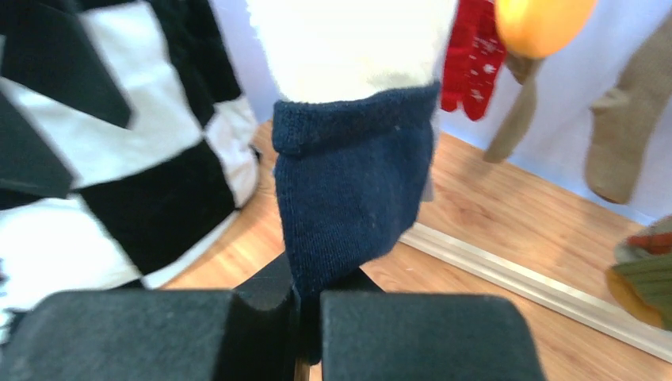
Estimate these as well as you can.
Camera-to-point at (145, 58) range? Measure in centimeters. 33
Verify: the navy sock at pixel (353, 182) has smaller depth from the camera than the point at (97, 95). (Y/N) Y
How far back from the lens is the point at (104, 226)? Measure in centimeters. 37
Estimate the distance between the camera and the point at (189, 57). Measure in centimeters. 39
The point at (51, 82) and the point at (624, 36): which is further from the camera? point at (624, 36)
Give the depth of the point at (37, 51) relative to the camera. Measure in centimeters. 20
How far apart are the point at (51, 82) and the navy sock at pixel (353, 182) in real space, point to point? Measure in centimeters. 22
